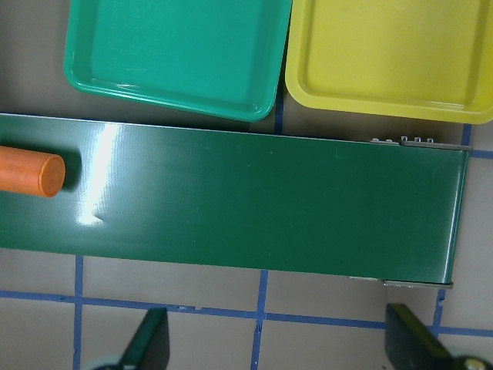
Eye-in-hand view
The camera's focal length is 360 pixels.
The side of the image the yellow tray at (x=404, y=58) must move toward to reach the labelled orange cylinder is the left.
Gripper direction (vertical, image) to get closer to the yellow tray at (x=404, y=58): up.
